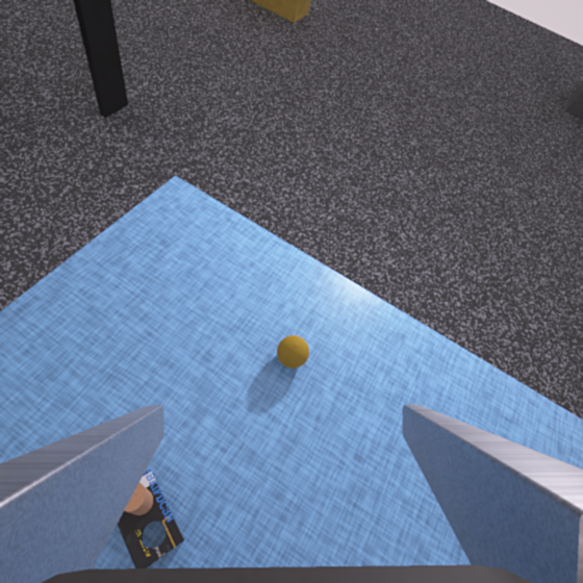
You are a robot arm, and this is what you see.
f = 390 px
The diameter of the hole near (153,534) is 2.3 cm.
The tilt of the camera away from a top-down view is 34 degrees.
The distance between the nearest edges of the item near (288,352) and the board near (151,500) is 18.0 cm.
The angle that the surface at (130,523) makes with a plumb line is 90 degrees.
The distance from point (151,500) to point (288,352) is 20.4 cm.
